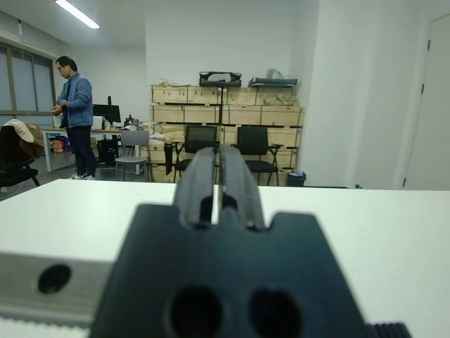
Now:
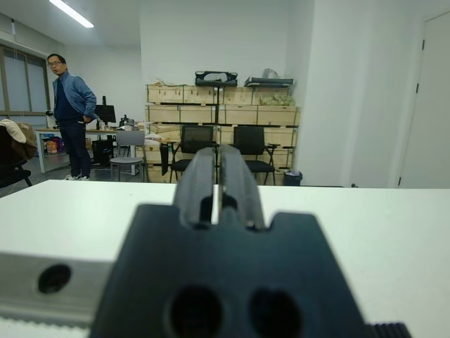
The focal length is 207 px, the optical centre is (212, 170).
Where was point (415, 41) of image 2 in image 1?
[421, 41]
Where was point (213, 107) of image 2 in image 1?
[217, 107]
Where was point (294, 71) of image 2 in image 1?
[298, 71]
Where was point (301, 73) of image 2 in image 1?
[305, 74]
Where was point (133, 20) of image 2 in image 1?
[138, 20]
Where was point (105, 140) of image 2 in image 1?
[110, 140]
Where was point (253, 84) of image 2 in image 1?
[257, 84]
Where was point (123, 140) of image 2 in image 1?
[128, 140]
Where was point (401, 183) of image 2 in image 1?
[406, 184]
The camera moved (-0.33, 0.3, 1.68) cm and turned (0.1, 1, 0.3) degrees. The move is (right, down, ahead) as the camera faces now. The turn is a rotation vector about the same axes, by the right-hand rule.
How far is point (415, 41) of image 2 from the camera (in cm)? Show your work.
Same point in image 1: (421, 41)
Lens distortion: too large to triangulate
Estimated depth ≈ 217.9 cm
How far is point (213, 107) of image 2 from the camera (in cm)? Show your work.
Same point in image 1: (217, 107)
Lens distortion: small
With the camera's turn undone = (217, 107) rotated by (-0.1, -1, -0.3) degrees = (213, 107)
Disparity in x = 213 - 213 = 0 px, too small to triangulate
Estimated depth ≈ 275.7 cm
